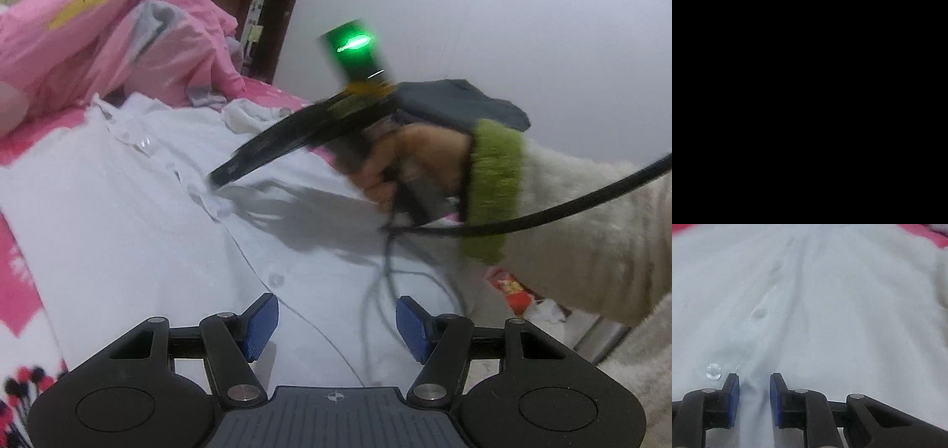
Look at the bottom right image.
Question: For this image, determine the depth of point column 790, row 354.
Answer: 17.5 cm.

Question: Which is further into the scene, point column 788, row 225 or point column 719, row 292?
Answer: Point column 788, row 225.

Question: Is the distance from the camera to the white button-up shirt at column 842, row 289 greater than the distance to point column 730, row 404? Answer yes or no.
Answer: Yes.

Question: Depth estimate for point column 672, row 250, please.
Answer: 28.3 cm.

Question: Is distance camera to point column 838, row 383 smaller than 20 cm? Answer yes or no.
Answer: Yes.

Question: I'm checking: point column 700, row 278 further than 10 cm from the camera? Answer yes or no.
Answer: Yes.

